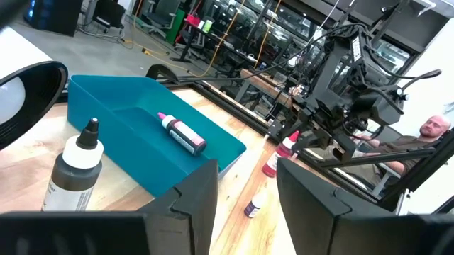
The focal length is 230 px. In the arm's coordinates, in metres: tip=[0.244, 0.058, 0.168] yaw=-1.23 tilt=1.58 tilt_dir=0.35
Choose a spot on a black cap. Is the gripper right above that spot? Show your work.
Black cap: at (87, 140)
Going straight down, the gripper lands: below the image
Gap right in the image ≈ -0.098 m
Gap up in the image ≈ 0.067 m
Image right, in the arm's axes = (cos(yaw), sin(yaw)) = (cos(-1.23), sin(-1.23)) = (0.334, -0.942)
Image up, in the arm's axes = (-sin(yaw), cos(yaw)) = (0.942, 0.334)
Move = gap right × image right + gap up × image up = -0.098 × (0.334, -0.942) + 0.067 × (0.942, 0.334) = (0.030, 0.115) m
Goal = tip + move = (0.244, 0.058) + (0.030, 0.115) = (0.274, 0.173) m
Length of the move = √(0.030² + 0.115²) = 0.119 m
Lined up (within 0.02 m)? 0.119 ≥ 0.02, so no
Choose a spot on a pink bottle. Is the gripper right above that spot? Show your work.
Pink bottle: at (282, 149)
Going straight down, the gripper lands: below the image
Gap right in the image ≈ 0.171 m
Gap up in the image ≈ 0.370 m
Image right, in the arm's axes = (cos(yaw), sin(yaw)) = (cos(-1.23), sin(-1.23)) = (0.334, -0.942)
Image up, in the arm's axes = (-sin(yaw), cos(yaw)) = (0.942, 0.334)
Move = gap right × image right + gap up × image up = 0.171 × (0.334, -0.942) + 0.370 × (0.942, 0.334) = (0.406, -0.038) m
Goal = tip + move = (0.244, 0.058) + (0.406, -0.038) = (0.650, 0.020) m
Length of the move = √(0.406² + (-0.038)²) = 0.408 m
Lined up (within 0.02 m)? 0.408 ≥ 0.02, so no
